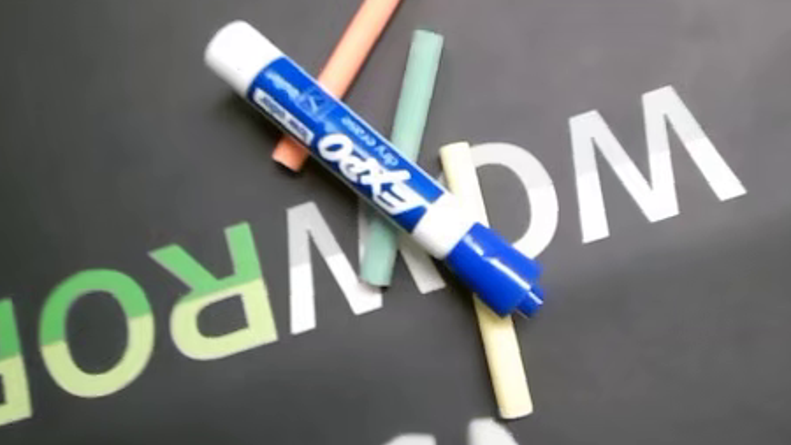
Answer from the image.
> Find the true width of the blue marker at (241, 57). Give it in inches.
roughly 0.6 inches
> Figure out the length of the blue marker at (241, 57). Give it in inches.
roughly 4.7 inches
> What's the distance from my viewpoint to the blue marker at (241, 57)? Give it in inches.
roughly 7.0 inches
